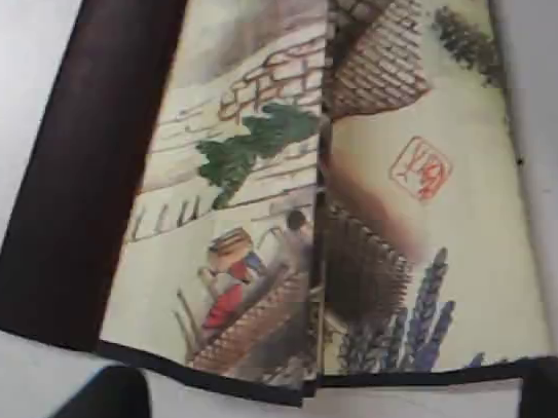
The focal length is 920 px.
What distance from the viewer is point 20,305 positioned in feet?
0.807

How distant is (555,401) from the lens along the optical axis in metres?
0.103

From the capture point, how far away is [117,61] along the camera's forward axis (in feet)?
0.816

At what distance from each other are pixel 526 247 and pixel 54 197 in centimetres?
12.8

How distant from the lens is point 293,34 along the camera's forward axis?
250mm

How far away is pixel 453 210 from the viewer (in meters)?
0.253

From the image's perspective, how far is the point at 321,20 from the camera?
250mm

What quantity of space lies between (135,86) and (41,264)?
0.174 ft

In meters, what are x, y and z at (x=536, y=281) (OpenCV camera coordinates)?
(0.071, 0.020, 0.253)

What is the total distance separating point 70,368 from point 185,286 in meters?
0.037

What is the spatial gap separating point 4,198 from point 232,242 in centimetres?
6.1

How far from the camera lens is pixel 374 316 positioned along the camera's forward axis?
0.824 feet

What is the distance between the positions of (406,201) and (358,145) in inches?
0.81

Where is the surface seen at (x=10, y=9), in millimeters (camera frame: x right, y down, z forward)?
(-71, -53, 249)

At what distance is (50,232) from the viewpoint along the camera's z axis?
0.247 m

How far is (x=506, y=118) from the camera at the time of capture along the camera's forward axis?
25.5 centimetres

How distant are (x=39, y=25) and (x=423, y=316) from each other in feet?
0.423

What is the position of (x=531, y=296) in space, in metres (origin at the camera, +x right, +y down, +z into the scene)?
(0.070, 0.024, 0.252)
